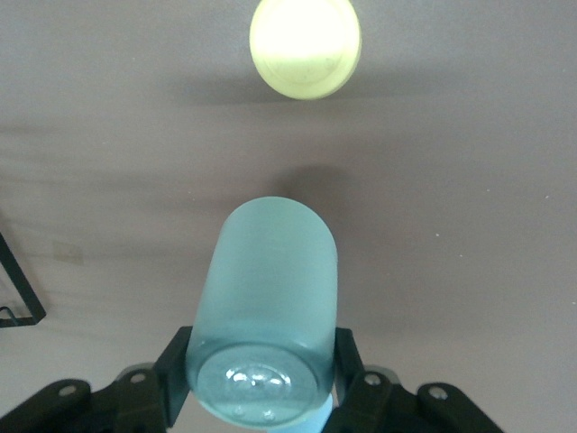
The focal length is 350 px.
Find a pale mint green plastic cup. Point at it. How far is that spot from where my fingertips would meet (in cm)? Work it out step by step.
Where the fingertips would meet: at (267, 345), depth ≈ 16.4 cm
Pale mint green plastic cup: at (259, 354), depth ≈ 12.3 cm
Ahead = object depth - fingertip depth = 12.3 - 16.4 = -4.1 cm
Right of the fingertips ≈ 0.0 cm
Down from the fingertips ≈ -1.2 cm
Distance = sqrt(ahead^2 + right^2 + down^2) = sqrt((-4.1)^2 + 0.0^2 + (-1.2)^2) = 4.3 cm
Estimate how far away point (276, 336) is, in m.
0.12
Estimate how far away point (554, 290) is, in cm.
32.3
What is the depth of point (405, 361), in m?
0.37
